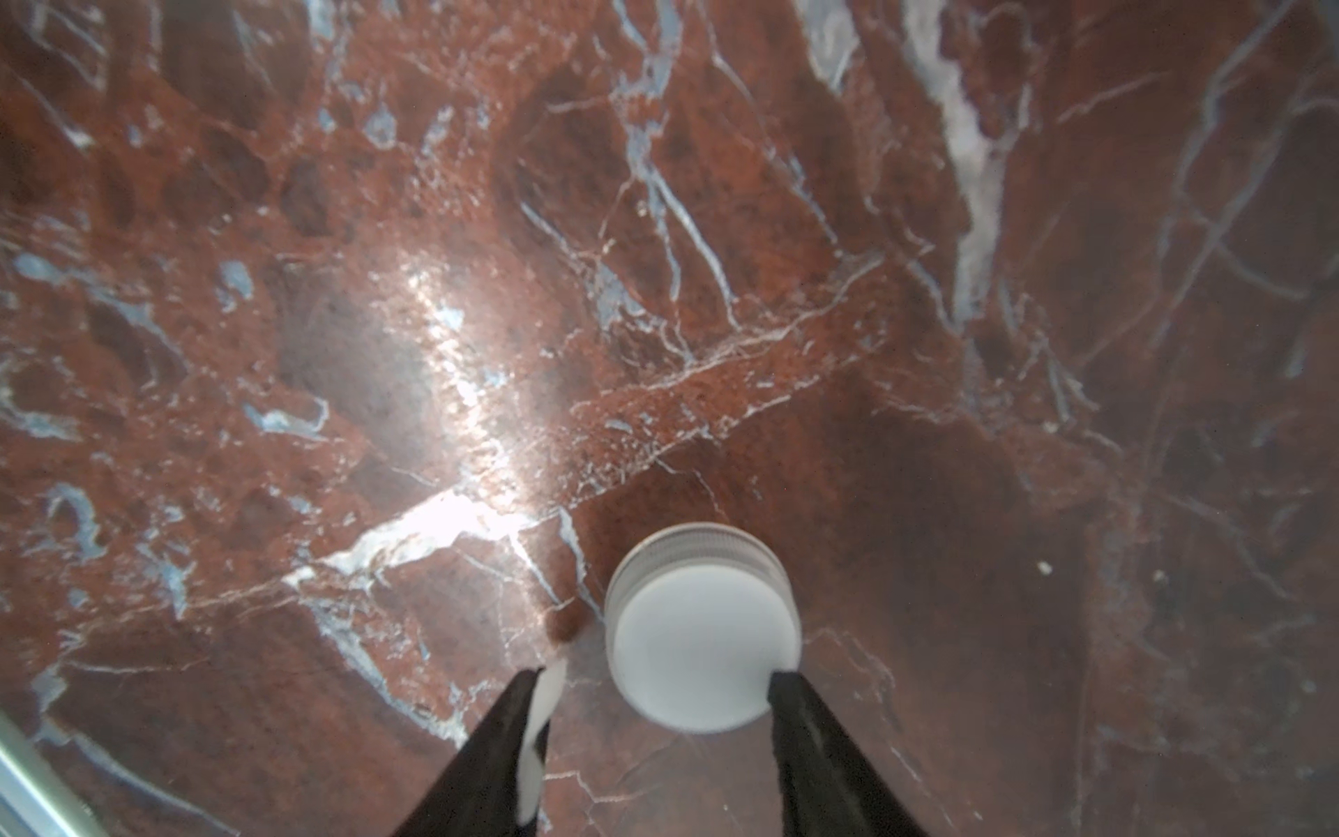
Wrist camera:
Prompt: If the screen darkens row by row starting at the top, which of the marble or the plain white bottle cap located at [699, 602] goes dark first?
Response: The marble.

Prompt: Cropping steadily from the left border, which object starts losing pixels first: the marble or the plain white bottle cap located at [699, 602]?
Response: The marble.

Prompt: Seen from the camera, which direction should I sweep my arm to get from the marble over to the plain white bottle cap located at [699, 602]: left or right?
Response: Right.

